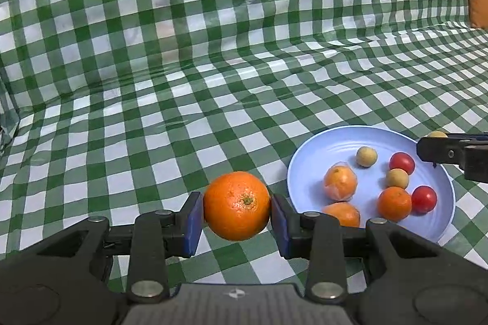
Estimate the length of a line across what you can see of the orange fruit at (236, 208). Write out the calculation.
Real span ≈ 3.5 cm
Opposite edges: (234, 172), (239, 240)
Apparent span = √((239 − 234)² + (240 − 172)²) = 68 px
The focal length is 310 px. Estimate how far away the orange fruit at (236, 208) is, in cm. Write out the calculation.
Depth = focal length × real span / apparent span = 310 × 3.5 / 68 = 16.0 cm
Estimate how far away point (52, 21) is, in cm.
44.9
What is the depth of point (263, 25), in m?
0.614
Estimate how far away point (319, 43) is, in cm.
65.1
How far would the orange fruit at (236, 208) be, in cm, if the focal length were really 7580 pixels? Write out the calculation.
Depth = focal length × real span / apparent span = 7580 × 3.5 / 68 = 390.1 cm
